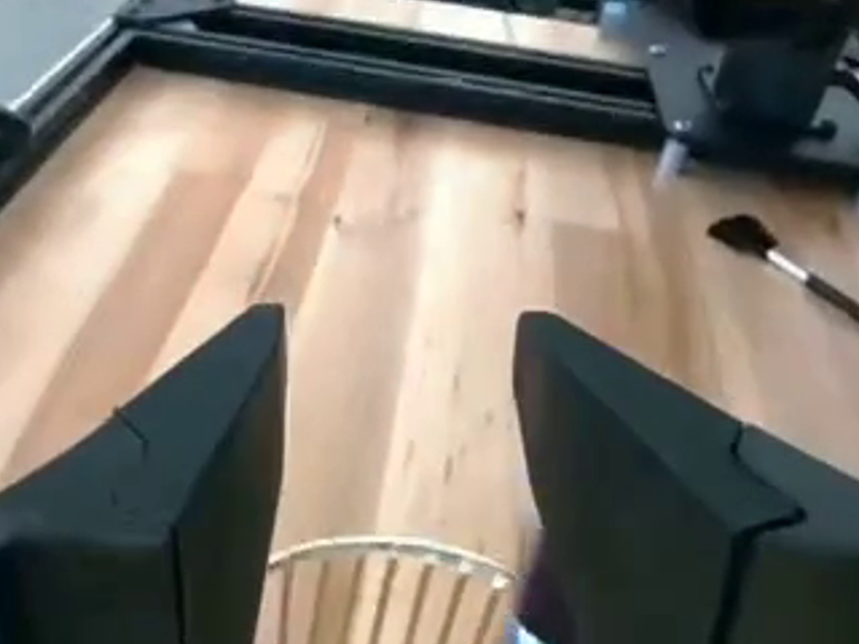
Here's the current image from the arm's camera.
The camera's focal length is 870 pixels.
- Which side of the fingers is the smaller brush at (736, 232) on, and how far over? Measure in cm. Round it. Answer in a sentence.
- The sideways correction needed to align the end effector with the smaller brush at (736, 232) is 18 cm right.
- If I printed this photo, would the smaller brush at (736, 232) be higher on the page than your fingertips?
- Yes.
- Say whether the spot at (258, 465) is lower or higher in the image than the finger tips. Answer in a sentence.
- The spot at (258, 465) is lower in the image.
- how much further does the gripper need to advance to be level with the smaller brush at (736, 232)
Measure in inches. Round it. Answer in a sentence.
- The gripper's remaining advance to be level with the smaller brush at (736, 232) is 11 in.
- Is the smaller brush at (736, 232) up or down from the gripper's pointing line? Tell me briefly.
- Shift down.
